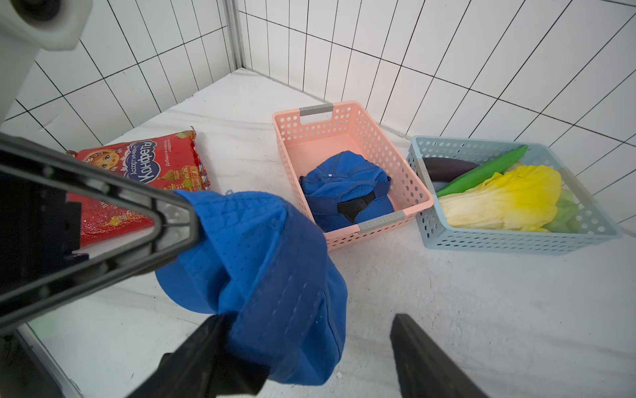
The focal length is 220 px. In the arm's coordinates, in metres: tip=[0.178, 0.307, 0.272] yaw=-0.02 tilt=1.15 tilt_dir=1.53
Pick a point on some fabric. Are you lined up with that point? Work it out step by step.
Fabric: pixel (345, 177)
Spot straight below the gripper: (299, 371)
Gap right in the picture ≈ 0.077 m
Gap up in the picture ≈ 0.279 m
Picture right, in the arm's axes = (cos(yaw), sin(yaw)) = (cos(-0.02), sin(-0.02)) = (1.000, -0.020)
Picture up, in the arm's axes = (-sin(yaw), cos(yaw)) = (0.020, 1.000)
Move = gap right × picture right + gap up × picture up = 0.077 × (1.000, -0.020) + 0.279 × (0.020, 1.000) = (0.083, 0.277) m
New position = tip + move = (0.178, 0.307) + (0.083, 0.277) = (0.261, 0.584) m
Length of the move = √(0.083² + 0.277²) = 0.289 m
Lined up (within 0.02 m)? 0.289 ≥ 0.02, so no
